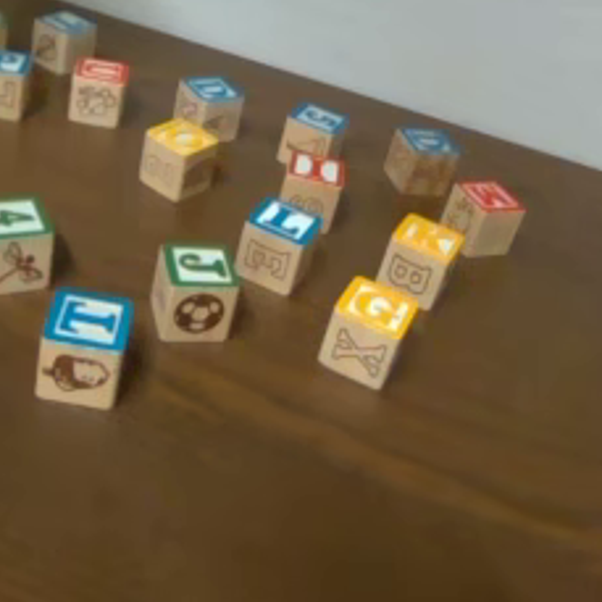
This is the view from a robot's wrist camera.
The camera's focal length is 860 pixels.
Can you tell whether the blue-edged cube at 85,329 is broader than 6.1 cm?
no
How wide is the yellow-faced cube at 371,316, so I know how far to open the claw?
around 3.0 cm
